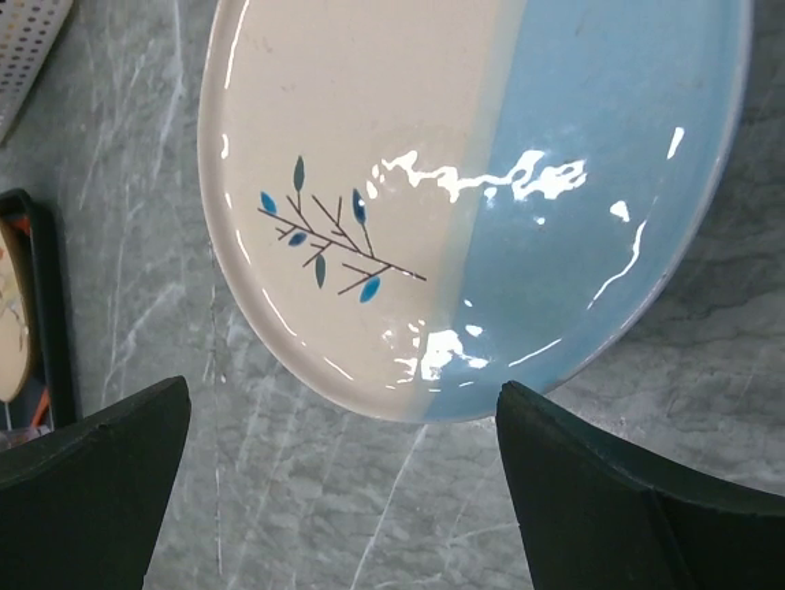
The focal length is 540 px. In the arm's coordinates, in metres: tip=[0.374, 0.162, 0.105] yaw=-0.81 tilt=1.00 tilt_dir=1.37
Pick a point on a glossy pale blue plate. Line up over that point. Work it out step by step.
Glossy pale blue plate: pixel (451, 201)
Spot straight below the gripper: (435, 367)
Offset right in the image ~ 0.006 m
Offset up in the image ~ 0.055 m
Image right, in the arm's axes = (cos(yaw), sin(yaw)) = (cos(-0.81), sin(-0.81)) = (0.689, -0.724)
Image up, in the arm's axes = (-sin(yaw), cos(yaw)) = (0.724, 0.689)
Move = offset right * image right + offset up * image up = 0.006 * (0.689, -0.724) + 0.055 * (0.724, 0.689) = (0.044, 0.034) m
Target = tip + move = (0.374, 0.162) + (0.044, 0.034) = (0.418, 0.196) m
Distance to move = sqrt(0.044**2 + 0.034**2) = 0.056 m
Lined up to begin with (within 0.02 m)? 0.056 >= 0.02, so no
